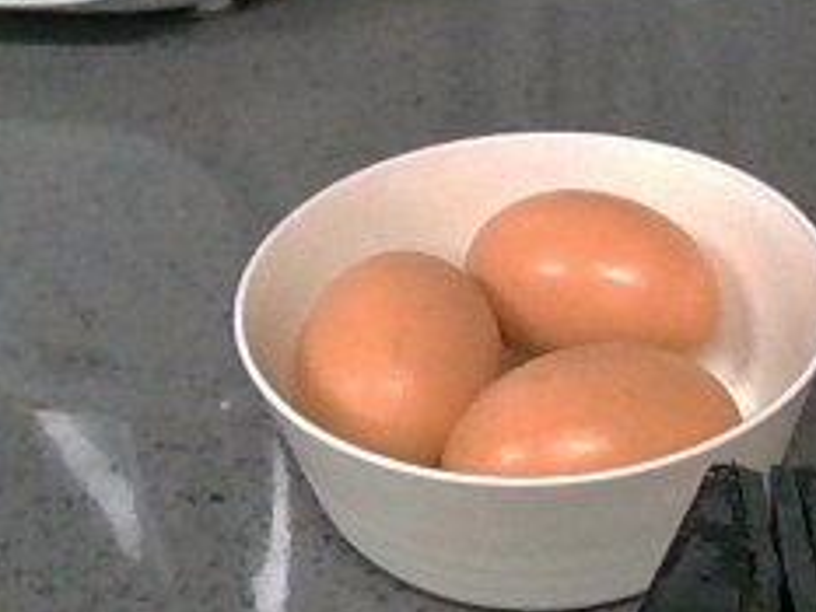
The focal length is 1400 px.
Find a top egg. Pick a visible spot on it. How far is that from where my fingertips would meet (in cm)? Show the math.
Where the fingertips would meet: at (725, 505), depth ≈ 10.0 cm
Top egg: at (579, 264), depth ≈ 29.4 cm
Ahead = object depth - fingertip depth = 29.4 - 10.0 = 19.4 cm
Right of the fingertips ≈ -1.5 cm
Down from the fingertips ≈ -0.8 cm
Total distance = √(ahead² + right² + down²) = √(19.4² + (-1.5)² + (-0.8)²) = 19.5 cm
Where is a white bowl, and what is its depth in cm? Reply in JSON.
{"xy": [516, 543], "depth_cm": 23.8}
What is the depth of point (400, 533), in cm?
24.7
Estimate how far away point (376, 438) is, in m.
0.261
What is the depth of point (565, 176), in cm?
32.1
